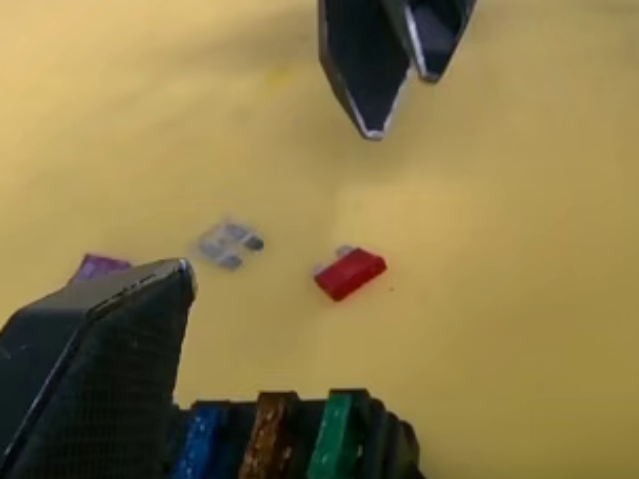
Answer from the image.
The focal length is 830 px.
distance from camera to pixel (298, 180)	29.5 cm
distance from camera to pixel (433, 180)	27.8 cm
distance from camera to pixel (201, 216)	29.1 cm
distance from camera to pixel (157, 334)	9.4 cm
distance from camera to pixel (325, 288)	24.6 cm
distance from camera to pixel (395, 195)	27.6 cm
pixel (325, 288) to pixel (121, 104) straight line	16.5 cm
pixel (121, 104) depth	36.7 cm
